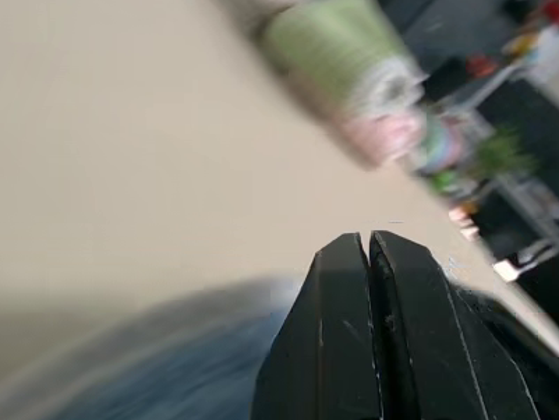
Can you measure point 343,156 to point 400,331 in centimeters? Leave out the unit. Answer: 41.9
What is the depth value of point 332,127 in centimeters? Leave out the unit. Answer: 50.4
Work out which of point 351,17 and point 324,331 is closer to the camera. Answer: point 324,331
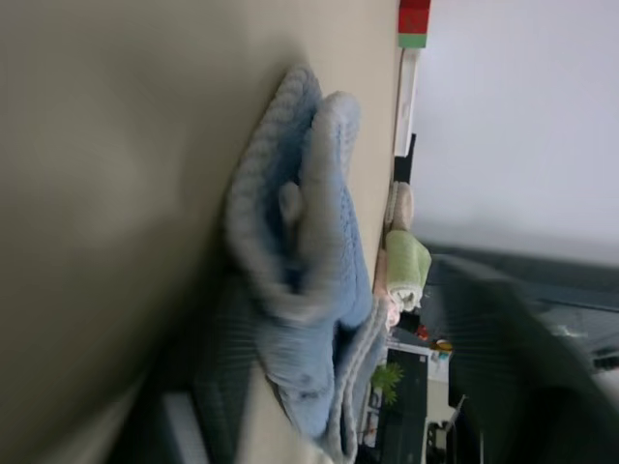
Can you measure point 158,420 to point 597,44 in centimeters? Leave out the unit. Answer: 80.1
What is the depth value of point 597,44 in centimeters? Leave out the unit. Answer: 60.4
Work out which of point 158,420 and point 476,75 is closer to the camera. Answer: point 158,420
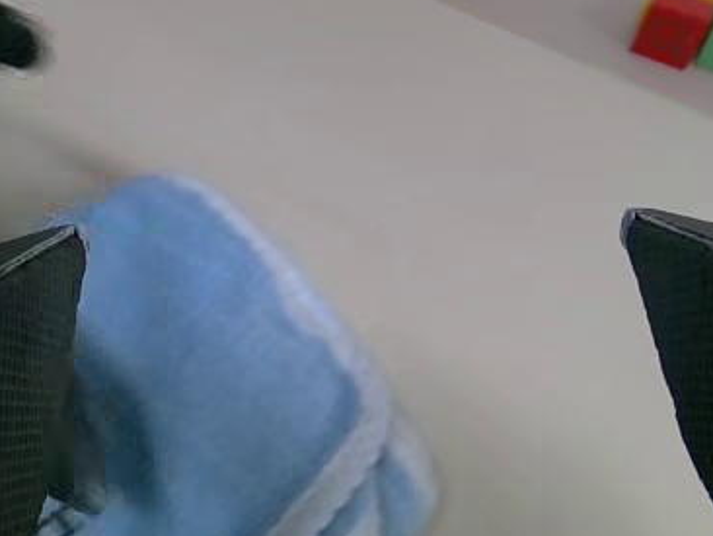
Can you measure point 694,316 to point 166,232 in centimeters? Leave out the unit. Answer: 17.9
What is the depth value of point 345,353 in centimeters? Leave out the unit. Answer: 22.2
Work out which of point 314,404 and point 694,316 is closer to the camera. Answer: point 694,316
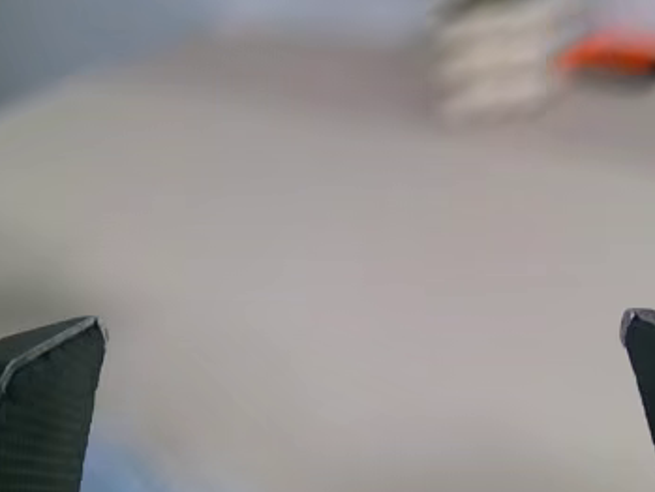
Can you measure point 550,57 to point 244,4 in centimeters? Leave out the unit. Answer: 39.4
What is the depth value of point 19,412 in centimeters? Leave out the unit. Answer: 7.1
Work out which of point 244,4 and point 592,32 is closer to the camera. Answer: point 592,32
